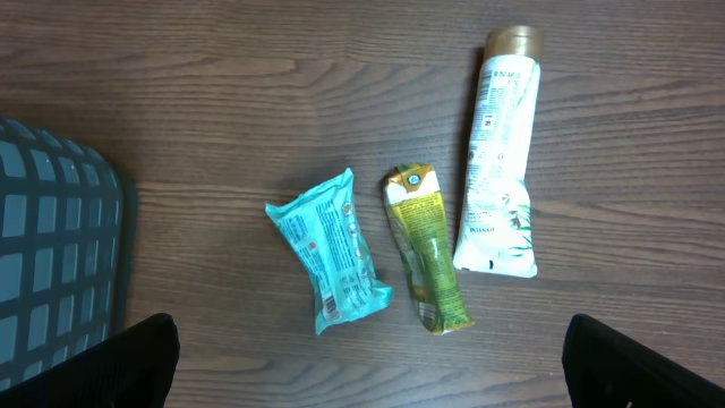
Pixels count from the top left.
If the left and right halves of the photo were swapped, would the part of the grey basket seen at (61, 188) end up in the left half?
No.
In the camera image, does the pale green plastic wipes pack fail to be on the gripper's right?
Yes.
